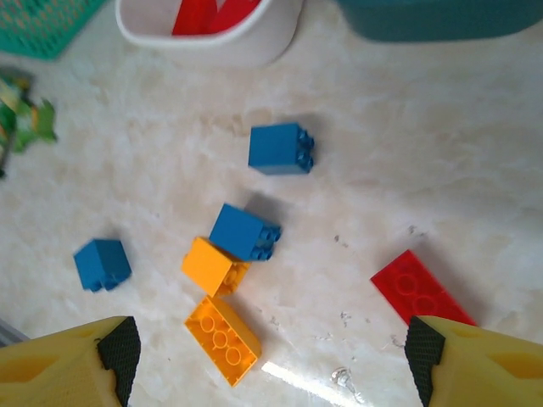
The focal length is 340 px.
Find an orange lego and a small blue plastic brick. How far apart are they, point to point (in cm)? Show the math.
Orange lego: at (232, 347), depth ≈ 24.9 cm
Small blue plastic brick: at (280, 147), depth ≈ 24.4 cm
Difference in the image plane ≈ 15.2 cm
Depth difference = 24.9 − 24.4 = 0.5 cm
Straight-line distance = √(difference in the image plane² + depth difference²) = √(15.2² + 0.5²) = 15.2 cm
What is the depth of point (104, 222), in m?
0.354
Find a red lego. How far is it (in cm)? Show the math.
Location: (411, 290)
Edges: (404, 319), (441, 286)
Size in pixels = √((441 − 404)² + (319 − 286)²) = 50 px
Actual size ≈ 3.0 cm
Distance from the camera = focal length × actual size ÷ size in pixels = 340 × 3.0 ÷ 50 = 20.4 cm
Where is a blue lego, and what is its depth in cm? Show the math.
Location: (248, 236)
Edges: (215, 223), (272, 248)
Size in pixels = √((272 − 215)² + (248 − 223)²) = 62 px
Actual size ≈ 4.9 cm
Distance from the camera = focal length × actual size ÷ size in pixels = 340 × 4.9 ÷ 62 = 26.9 cm
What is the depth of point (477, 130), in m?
0.221
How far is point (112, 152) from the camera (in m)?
0.364
